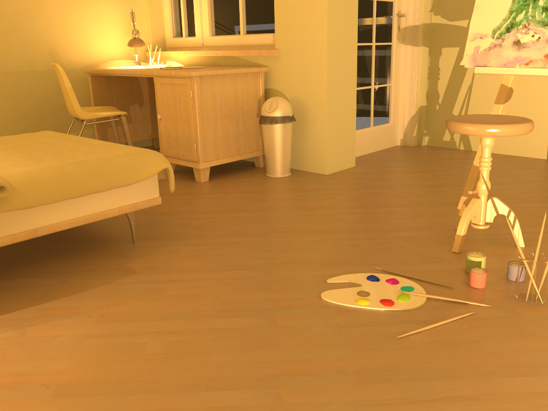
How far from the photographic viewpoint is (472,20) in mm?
2733

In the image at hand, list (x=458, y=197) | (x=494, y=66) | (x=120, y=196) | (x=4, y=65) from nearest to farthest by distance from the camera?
(x=120, y=196), (x=494, y=66), (x=458, y=197), (x=4, y=65)

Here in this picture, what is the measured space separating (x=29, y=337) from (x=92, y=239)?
35.0 inches

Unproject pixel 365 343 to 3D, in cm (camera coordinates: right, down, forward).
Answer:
(27, 41, 161)

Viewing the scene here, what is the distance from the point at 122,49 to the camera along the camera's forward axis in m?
4.59

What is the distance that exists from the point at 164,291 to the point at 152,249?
46 centimetres

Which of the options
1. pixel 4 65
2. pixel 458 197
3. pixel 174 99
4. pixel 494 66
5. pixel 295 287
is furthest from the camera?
pixel 4 65

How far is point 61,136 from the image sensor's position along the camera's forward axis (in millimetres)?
2872

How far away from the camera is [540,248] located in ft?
7.53

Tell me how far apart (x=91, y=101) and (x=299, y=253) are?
2754 mm

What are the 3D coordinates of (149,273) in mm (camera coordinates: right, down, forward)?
(-498, 272, 2149)

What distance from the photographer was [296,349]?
1.59m

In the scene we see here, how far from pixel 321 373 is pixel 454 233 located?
4.28 ft

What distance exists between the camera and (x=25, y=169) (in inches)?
81.3

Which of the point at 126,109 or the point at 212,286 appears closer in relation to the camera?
the point at 212,286

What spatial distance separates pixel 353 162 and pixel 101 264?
2.18m

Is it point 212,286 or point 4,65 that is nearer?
point 212,286

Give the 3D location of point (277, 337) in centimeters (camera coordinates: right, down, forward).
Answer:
(1, 41, 166)

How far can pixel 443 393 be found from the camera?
1367 millimetres

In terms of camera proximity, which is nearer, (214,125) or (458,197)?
(458,197)

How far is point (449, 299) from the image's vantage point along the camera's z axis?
1.84 meters

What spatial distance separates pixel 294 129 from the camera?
3.80 metres

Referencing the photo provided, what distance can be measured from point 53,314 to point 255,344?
0.73 m
